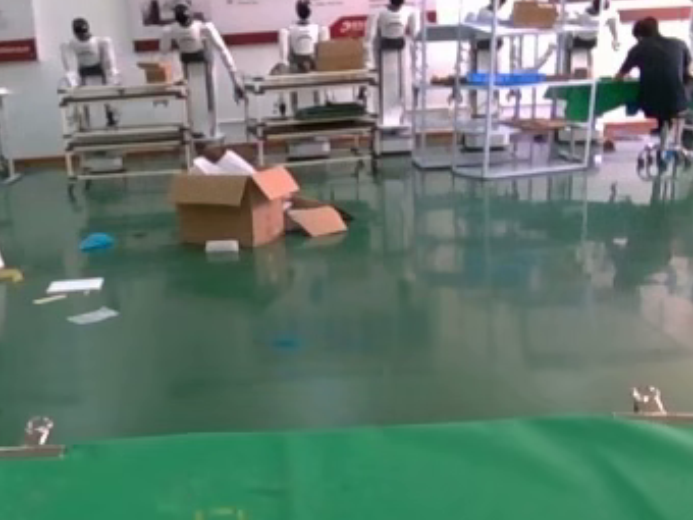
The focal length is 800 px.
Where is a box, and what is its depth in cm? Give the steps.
Location: (219, 206)
Endpoints: (179, 212), (282, 205)
Span in pixels = √((282 - 179)² + (212 - 205)²) = 103 px
Actual span ≈ 59.0 cm
Distance from the camera = focal length × actual span / span in pixels = 800 × 59.0 / 103 = 458.3 cm
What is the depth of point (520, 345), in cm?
322.7
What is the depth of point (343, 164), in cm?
728.4
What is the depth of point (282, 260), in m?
4.554
